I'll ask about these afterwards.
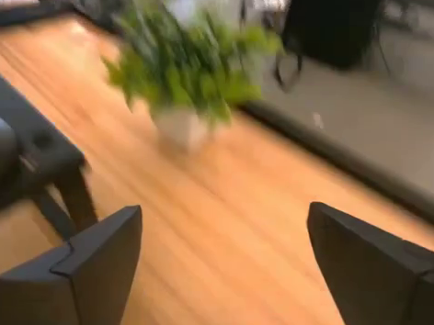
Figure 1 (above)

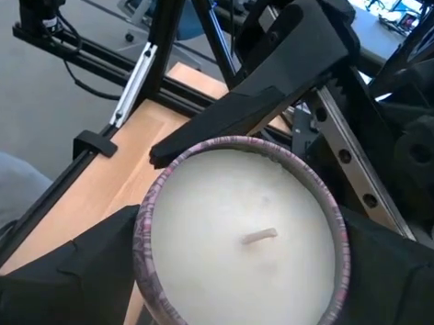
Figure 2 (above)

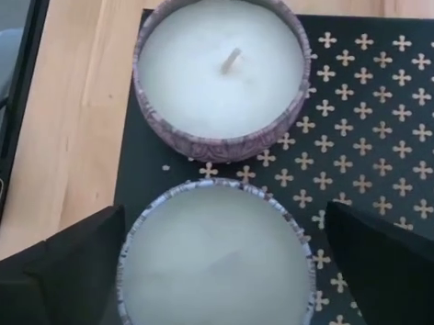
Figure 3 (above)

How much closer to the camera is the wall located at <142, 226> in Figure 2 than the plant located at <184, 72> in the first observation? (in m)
0.186 m.

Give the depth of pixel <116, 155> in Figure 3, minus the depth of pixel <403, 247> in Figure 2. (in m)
0.193 m.

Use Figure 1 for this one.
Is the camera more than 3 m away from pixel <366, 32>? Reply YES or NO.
NO.

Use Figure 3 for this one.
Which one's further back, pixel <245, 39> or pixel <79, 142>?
Pixel <79, 142>.

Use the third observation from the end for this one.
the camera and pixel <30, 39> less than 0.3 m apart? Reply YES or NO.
NO.

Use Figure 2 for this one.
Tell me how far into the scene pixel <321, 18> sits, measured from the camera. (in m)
0.112 m.

